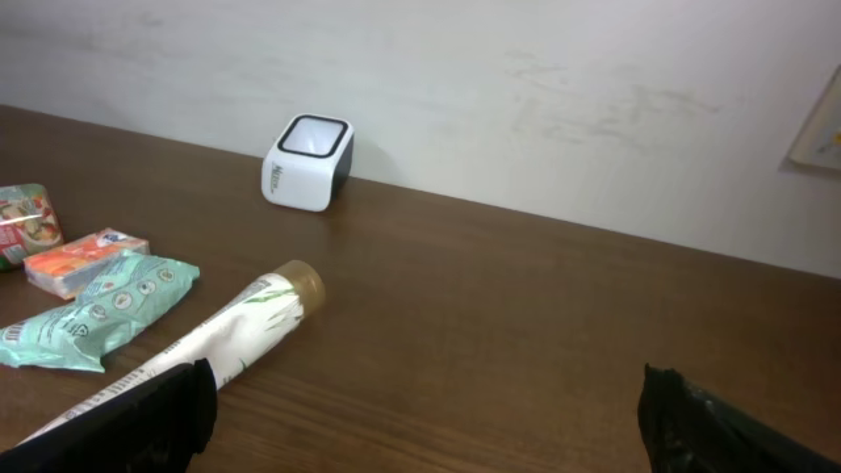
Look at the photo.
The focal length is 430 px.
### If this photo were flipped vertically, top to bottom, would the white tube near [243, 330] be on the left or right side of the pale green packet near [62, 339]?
Right

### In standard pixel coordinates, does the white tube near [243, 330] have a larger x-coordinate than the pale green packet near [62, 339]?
Yes

